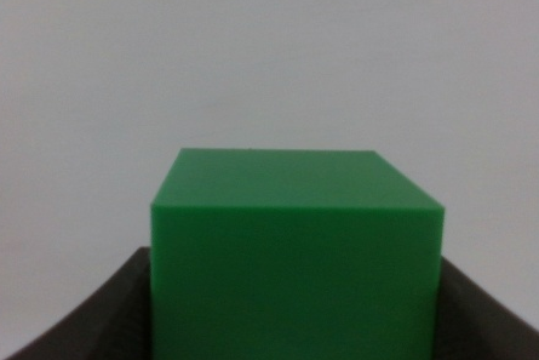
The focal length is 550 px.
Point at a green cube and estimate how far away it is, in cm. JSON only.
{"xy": [298, 230], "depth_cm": 10.7}
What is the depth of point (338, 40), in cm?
25.9
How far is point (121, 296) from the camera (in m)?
0.092
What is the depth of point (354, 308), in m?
0.108
